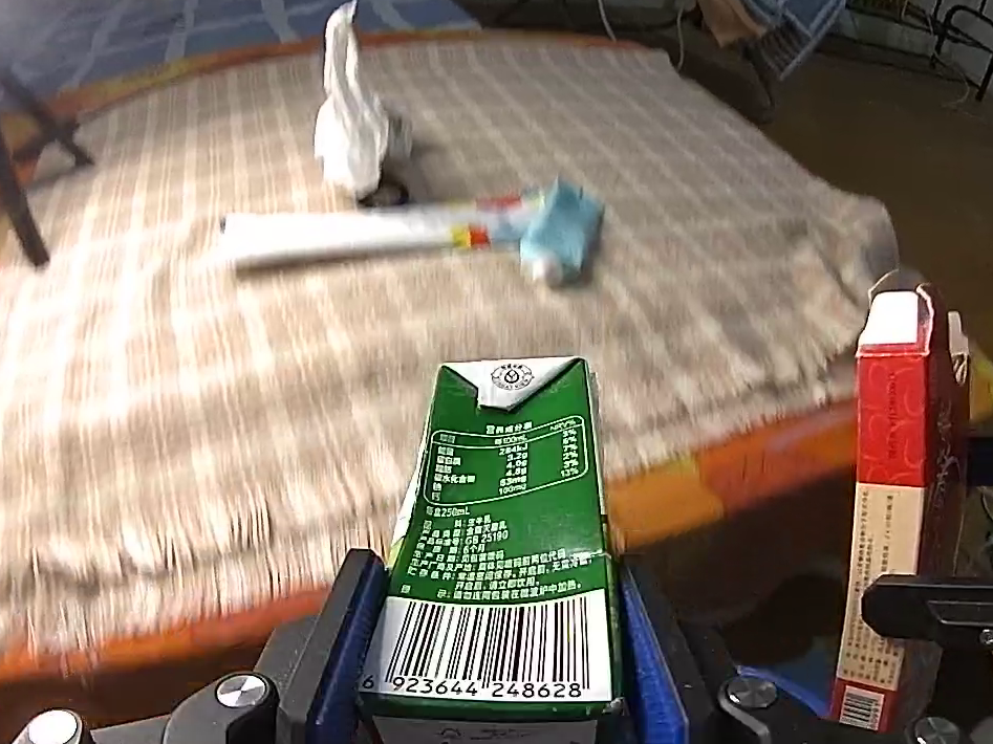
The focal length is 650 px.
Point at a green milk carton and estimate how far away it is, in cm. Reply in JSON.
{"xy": [506, 541], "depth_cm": 11.7}
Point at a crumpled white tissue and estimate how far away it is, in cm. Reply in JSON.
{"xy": [354, 111], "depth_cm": 34.4}
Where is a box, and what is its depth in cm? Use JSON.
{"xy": [900, 509], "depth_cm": 14.9}
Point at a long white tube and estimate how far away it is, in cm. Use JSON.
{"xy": [375, 237], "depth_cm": 36.5}
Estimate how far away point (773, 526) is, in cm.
31.9
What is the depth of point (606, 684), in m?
0.09
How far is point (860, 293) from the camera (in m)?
0.37
